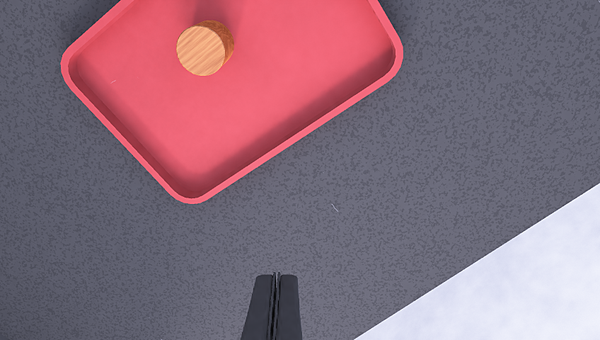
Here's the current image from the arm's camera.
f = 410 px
**For this image, determine the depth of the tray at (235, 104).**
Roughly 322 millimetres.

**What is the distance between the camera and the cylinder at (204, 47)?**
269 millimetres from the camera.

**Could you estimate how far the surface at (436, 64) is from the camera?**
It's roughly 307 millimetres from the lens.

**Compare the depth of the surface at (66, 192) and the surface at (213, 40); which is closer to the camera?**
The surface at (213, 40) is in front.

